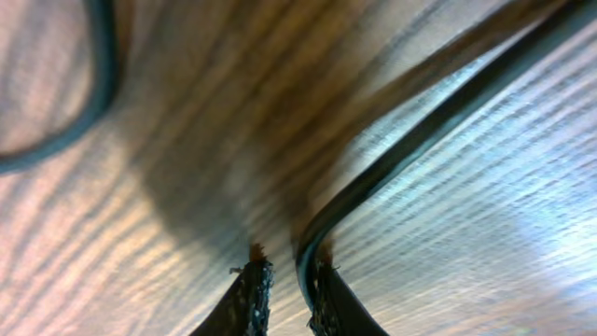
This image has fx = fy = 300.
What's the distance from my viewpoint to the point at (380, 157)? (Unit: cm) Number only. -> 6.7
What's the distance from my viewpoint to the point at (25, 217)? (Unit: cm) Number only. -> 8.6
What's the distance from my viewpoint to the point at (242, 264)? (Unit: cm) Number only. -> 9.6
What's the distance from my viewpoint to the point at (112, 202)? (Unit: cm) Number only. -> 8.0
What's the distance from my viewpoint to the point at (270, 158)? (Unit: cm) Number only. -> 6.8
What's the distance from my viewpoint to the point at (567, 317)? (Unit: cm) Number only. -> 10.8
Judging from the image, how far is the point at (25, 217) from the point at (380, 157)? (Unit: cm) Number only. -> 9.9
